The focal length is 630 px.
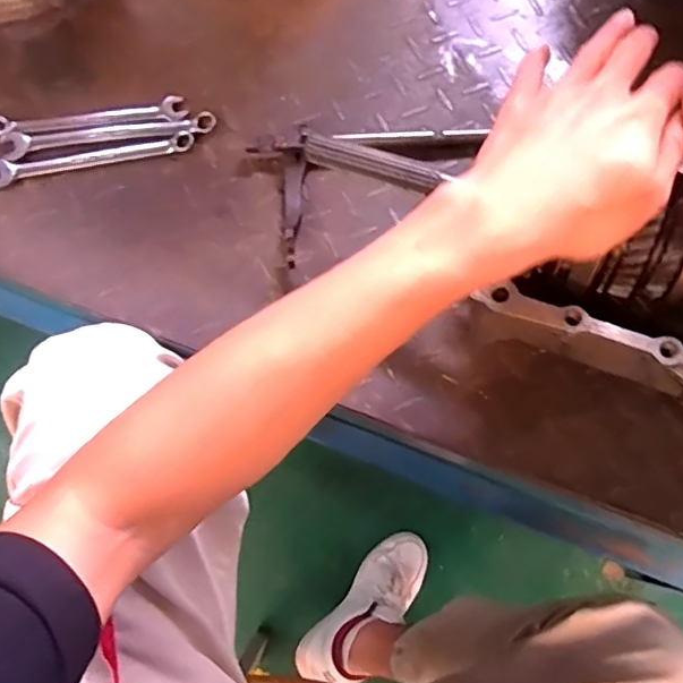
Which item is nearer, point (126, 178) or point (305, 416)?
point (305, 416)

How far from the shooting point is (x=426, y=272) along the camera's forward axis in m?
0.304

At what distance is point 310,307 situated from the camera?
1.038 ft

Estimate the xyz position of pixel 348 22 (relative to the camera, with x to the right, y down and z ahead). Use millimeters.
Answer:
(6, -270, 545)

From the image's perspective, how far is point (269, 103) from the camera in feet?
1.728

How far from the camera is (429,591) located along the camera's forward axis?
1.071 metres

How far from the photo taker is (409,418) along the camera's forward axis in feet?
1.483

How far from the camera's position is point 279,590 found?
3.583 ft

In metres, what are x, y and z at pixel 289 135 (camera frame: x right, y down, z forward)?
(-0.042, -0.167, 0.520)

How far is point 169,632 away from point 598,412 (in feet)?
1.109

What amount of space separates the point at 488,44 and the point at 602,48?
20.6cm

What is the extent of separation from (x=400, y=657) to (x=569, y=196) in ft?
2.382

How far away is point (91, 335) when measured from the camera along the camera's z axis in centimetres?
43.5

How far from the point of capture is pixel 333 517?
1168 millimetres

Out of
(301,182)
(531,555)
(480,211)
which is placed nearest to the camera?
(480,211)

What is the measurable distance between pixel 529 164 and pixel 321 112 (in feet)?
0.856

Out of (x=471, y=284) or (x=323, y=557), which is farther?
(x=323, y=557)

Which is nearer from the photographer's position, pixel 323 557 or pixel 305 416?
pixel 305 416

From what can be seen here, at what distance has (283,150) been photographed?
506mm

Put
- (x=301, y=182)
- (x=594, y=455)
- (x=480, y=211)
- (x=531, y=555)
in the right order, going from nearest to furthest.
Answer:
(x=480, y=211) → (x=594, y=455) → (x=301, y=182) → (x=531, y=555)

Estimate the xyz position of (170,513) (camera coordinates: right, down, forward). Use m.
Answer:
(-0.086, 0.087, 0.316)

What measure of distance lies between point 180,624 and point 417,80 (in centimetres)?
46.3

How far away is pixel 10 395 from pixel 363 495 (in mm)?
842
